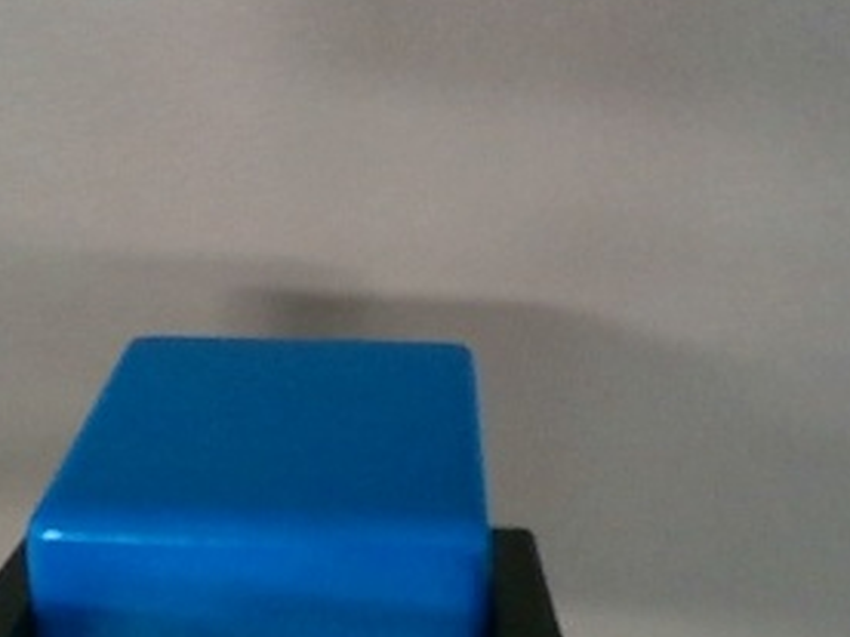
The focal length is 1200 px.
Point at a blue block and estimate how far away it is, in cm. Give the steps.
Location: (257, 530)
Edge pixels: (34, 605), (483, 613)
Size in the image = sqrt((483 - 34)^2 + (613 - 605)^2) = 449 px
True size: about 4.8 cm
Depth = focal length * true size / size in the image = 1200 * 4.8 / 449 = 12.8 cm
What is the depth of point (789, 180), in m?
0.186
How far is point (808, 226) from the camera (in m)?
0.187
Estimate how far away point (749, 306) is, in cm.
19.2
